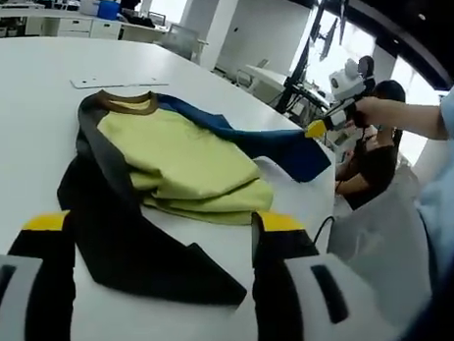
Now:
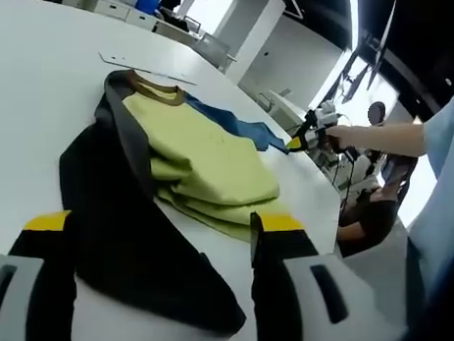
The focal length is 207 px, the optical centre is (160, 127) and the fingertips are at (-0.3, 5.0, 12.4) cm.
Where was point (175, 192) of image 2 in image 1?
[156, 197]
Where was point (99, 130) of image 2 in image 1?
[81, 160]
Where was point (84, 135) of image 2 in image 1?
[72, 167]
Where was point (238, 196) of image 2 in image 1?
[216, 187]
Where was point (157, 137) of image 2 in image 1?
[132, 153]
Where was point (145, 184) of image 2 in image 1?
[129, 197]
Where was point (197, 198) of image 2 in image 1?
[177, 198]
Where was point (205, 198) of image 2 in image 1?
[185, 197]
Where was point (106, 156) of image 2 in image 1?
[92, 182]
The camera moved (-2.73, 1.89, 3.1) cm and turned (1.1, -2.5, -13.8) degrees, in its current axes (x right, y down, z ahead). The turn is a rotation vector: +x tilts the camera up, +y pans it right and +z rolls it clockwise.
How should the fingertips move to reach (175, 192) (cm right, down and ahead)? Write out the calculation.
Same point in image 1: (156, 197)
Lens distortion: small
With the camera's turn undone = (156, 197) rotated by (-1.1, 2.5, 13.8) degrees = (148, 199)
Disparity in x = 148 - 175 = -27 px
Pixels from centre = 148 - 160 = -12 px
Depth = (focal length × move right - pixels from centre × move ahead) / disparity = (207 × (-2.73) - (-12) × 3.1) / (-27) = (-565.11 - (-37.2)) / (-27) = -527.91 / (-27) = 19.6 cm
Right of the camera = (x - centre x) × depth / focal length = (175 - 160) × 19.6 / 207 = 1.4 cm
Down from the camera = (y - centre y) × depth / focal length = (192 - 127) × 19.6 / 207 = 6.2 cm
From the fingertips = (right, down, depth) - fingertips = (1.4, 6.2, 19.6) - (-0.3, 5.0, 12.4) = (1.7, 1.2, 7.2) cm
Between the fingers? no
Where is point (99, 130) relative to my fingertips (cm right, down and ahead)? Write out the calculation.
Same point in image 1: (81, 160)
Lens distortion: too large to triangulate
Depth ≈ 19.1 cm
Right of the camera ≈ -5.8 cm
Down from the camera ≈ 0.2 cm
From the fingertips = (right, down, depth) - fingertips = (-5.8, 0.2, 19.1) - (-0.3, 5.0, 12.4) = (-5.5, -4.8, 6.7) cm
Between the fingers? no
